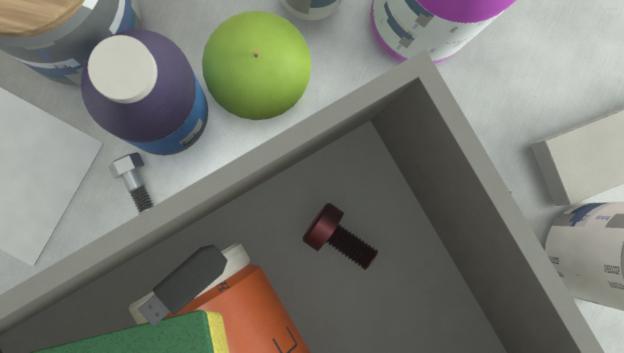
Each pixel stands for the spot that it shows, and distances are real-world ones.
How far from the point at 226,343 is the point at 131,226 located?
0.106 m

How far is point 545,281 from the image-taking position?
0.360 meters

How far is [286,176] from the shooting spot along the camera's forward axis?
1.715ft

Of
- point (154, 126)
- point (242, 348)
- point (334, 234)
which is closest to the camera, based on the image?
point (154, 126)

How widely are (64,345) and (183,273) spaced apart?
76 millimetres

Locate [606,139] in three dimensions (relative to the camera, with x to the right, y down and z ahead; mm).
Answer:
(191, -24, 512)

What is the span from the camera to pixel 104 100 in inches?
15.35

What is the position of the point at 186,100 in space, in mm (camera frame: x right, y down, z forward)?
(-65, -40, 412)

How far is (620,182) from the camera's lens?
0.511 meters

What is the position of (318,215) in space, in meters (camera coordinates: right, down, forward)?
(0.004, 0.025, 0.498)

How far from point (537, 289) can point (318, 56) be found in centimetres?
23.2

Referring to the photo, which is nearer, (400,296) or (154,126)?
(154,126)

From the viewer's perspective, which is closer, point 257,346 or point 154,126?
point 154,126

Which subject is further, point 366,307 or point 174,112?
point 366,307

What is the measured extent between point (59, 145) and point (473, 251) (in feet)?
0.893

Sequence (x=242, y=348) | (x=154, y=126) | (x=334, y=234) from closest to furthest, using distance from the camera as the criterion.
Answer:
(x=154, y=126)
(x=242, y=348)
(x=334, y=234)

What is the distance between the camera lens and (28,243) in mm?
511

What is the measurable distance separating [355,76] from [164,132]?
0.165 m

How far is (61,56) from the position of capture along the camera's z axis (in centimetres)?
43.1

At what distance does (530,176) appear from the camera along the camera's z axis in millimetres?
536

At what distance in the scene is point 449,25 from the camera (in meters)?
0.423

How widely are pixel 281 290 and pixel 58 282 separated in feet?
0.644

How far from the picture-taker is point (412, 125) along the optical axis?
0.424 metres
